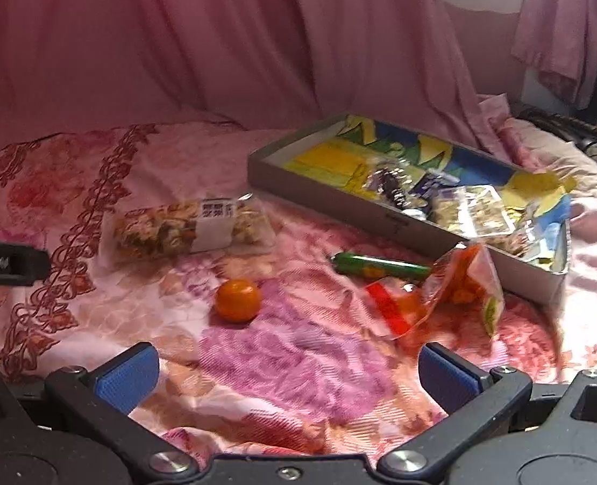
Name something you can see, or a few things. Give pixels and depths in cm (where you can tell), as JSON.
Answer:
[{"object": "bed", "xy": [315, 362], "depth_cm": 25.8}, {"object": "shallow grey cardboard box", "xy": [315, 187], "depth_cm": 40.5}, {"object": "pink curtain", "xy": [176, 13], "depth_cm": 56.7}, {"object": "clear nut-and-fruit snack pack", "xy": [190, 231]}, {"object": "small round tangerine", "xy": [237, 301], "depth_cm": 28.0}, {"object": "slim green wrapped stick", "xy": [378, 266], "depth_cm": 33.7}]

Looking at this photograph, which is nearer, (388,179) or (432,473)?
(432,473)

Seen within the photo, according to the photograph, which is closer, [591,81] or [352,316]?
[352,316]

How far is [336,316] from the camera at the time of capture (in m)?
0.297

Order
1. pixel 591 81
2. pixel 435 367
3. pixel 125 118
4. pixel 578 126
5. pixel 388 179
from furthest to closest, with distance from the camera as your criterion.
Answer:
pixel 591 81, pixel 578 126, pixel 125 118, pixel 388 179, pixel 435 367

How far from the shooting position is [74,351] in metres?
0.201

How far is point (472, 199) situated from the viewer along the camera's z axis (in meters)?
0.397

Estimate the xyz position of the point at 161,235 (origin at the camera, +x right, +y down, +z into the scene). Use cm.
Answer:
(-11.4, -0.6, 32.3)

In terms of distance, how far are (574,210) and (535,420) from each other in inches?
18.22

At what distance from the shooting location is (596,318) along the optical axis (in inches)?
12.01

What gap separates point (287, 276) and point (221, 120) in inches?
16.35

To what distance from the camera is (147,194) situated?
1.342 feet

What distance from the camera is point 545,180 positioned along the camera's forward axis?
1.558ft

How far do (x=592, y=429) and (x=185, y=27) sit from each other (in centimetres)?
70.4

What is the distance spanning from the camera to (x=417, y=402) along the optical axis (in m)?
0.230

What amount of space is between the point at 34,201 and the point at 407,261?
1.303ft

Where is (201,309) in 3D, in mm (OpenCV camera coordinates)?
(-71, 49, 285)

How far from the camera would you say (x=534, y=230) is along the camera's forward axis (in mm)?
358
